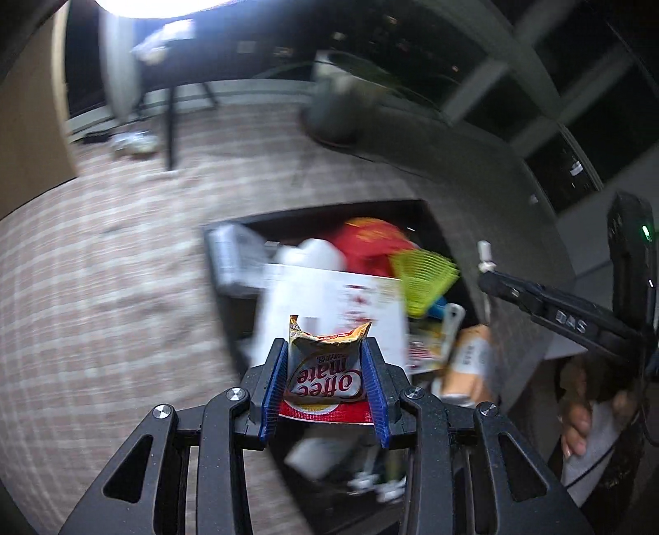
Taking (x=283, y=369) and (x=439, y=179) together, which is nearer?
(x=283, y=369)

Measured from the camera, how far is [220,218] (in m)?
0.311

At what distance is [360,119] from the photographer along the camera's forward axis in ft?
1.227

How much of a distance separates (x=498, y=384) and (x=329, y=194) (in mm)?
499

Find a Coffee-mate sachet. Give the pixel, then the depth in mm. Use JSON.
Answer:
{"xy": [325, 366], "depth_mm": 105}

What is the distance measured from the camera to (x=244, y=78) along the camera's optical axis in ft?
1.256

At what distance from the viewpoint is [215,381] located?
24.4 cm

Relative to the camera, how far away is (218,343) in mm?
260

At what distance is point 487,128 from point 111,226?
1296 mm

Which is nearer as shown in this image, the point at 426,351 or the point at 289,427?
the point at 289,427

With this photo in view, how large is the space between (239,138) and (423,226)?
0.348 metres

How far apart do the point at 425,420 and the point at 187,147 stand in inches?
17.66

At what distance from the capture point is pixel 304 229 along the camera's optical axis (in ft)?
1.042

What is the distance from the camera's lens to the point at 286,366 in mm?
103

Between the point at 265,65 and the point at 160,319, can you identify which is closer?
the point at 160,319

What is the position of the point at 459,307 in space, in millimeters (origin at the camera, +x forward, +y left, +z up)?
(279, -162, -39)

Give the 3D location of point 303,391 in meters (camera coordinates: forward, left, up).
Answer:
(0.102, 0.010, -0.051)

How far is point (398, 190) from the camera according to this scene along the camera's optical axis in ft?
1.507

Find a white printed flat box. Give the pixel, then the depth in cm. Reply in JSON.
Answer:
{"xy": [330, 299], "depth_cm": 23.3}
